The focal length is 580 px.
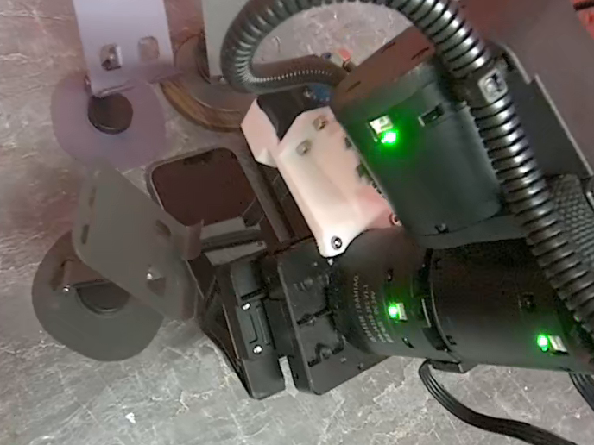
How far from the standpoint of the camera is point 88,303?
0.336m

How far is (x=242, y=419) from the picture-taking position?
13.78 inches

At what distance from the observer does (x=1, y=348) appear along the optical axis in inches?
11.98

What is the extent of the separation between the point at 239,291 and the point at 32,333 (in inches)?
5.31

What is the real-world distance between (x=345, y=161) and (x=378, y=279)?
0.061m

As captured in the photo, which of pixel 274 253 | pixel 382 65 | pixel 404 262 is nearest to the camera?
pixel 382 65

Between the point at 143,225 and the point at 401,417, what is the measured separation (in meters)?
0.214

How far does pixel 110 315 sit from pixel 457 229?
215mm

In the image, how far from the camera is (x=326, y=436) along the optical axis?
37.0cm

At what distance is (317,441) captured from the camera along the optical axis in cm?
36.6

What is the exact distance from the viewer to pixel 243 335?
0.277 m

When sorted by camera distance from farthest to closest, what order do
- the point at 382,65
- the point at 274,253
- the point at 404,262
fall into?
the point at 274,253 → the point at 404,262 → the point at 382,65

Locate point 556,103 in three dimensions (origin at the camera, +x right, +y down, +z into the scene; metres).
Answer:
(0.067, -0.030, 0.181)

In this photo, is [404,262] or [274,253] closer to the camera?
[404,262]

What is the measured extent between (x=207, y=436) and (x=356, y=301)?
5.09 inches

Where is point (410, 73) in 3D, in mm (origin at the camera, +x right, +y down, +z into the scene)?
(32, -42, 194)

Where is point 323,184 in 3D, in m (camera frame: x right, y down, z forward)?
(0.010, -0.016, 0.296)

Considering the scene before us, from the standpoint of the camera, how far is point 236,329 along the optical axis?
27.7 centimetres

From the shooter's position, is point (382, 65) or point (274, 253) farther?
point (274, 253)

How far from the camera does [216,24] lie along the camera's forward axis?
39.4 centimetres

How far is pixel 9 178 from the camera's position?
1.158 feet

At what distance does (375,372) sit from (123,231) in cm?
20.3
